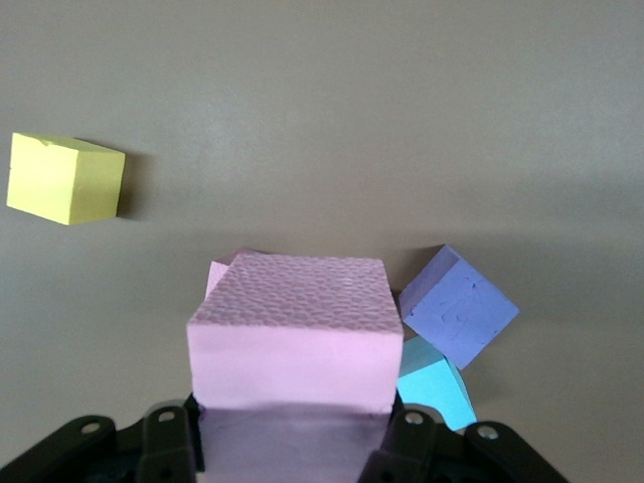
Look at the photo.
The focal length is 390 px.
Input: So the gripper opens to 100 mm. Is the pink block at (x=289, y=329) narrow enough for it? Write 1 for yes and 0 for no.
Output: 1
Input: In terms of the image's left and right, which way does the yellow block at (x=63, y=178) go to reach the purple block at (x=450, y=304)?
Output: right
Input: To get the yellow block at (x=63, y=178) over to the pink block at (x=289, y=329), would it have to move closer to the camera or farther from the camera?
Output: closer
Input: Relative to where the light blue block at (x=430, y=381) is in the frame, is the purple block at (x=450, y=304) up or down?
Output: up
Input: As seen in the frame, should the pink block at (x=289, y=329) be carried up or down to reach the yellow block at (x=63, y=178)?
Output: up
